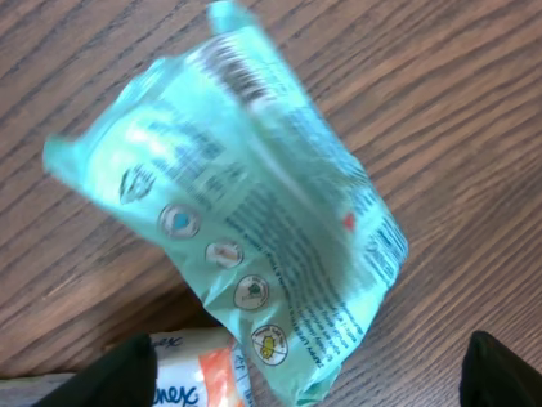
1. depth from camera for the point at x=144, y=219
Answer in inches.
~5.3 in
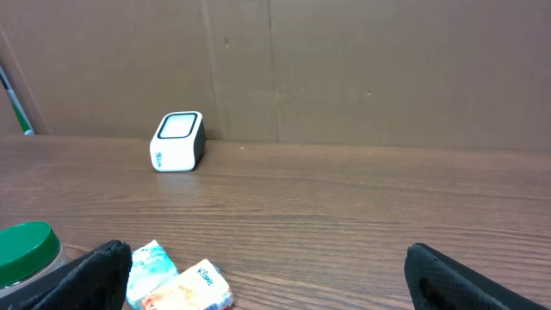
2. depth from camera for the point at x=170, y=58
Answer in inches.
~25.4 in
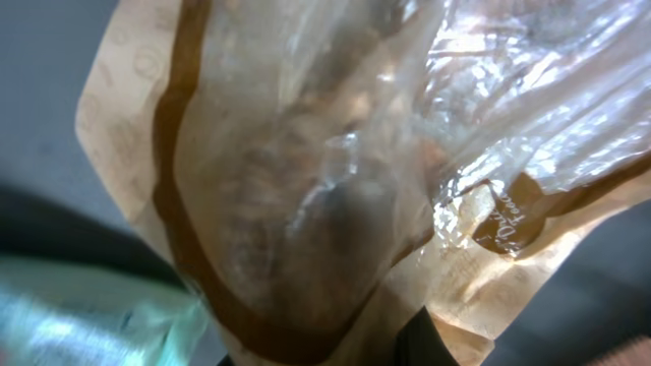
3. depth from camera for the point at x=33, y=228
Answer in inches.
~3.7 in
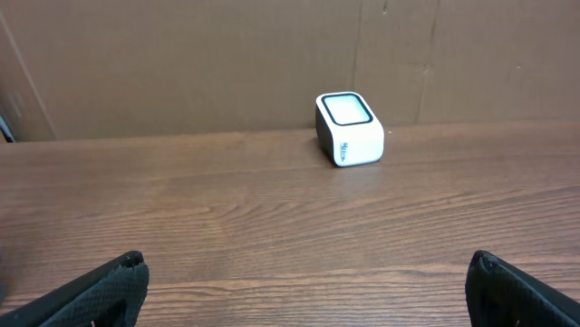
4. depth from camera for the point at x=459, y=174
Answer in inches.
~18.1 in
